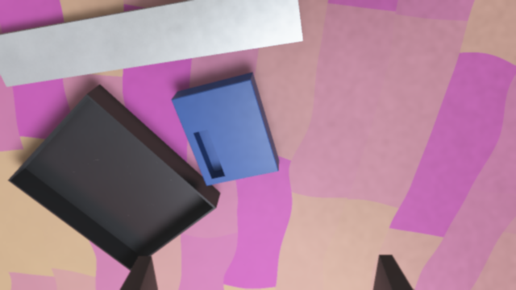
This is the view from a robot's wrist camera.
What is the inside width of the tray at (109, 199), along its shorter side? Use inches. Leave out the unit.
4.1
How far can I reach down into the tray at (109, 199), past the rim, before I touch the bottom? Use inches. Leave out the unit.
0.7
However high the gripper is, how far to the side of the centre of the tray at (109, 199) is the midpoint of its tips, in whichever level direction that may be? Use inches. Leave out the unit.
5.5
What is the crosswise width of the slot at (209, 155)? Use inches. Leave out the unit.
0.4
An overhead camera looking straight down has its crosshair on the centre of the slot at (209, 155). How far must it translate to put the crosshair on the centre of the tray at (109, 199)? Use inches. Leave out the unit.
3.4
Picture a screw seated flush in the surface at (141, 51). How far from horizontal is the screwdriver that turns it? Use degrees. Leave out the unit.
90
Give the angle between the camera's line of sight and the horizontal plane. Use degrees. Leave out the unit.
61
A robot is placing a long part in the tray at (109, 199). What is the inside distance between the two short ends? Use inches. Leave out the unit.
4.7
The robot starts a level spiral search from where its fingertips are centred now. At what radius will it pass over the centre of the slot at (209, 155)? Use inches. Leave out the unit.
2.2
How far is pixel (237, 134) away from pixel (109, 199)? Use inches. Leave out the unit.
5.3
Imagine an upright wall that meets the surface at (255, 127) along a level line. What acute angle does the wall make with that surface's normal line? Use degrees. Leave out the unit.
0
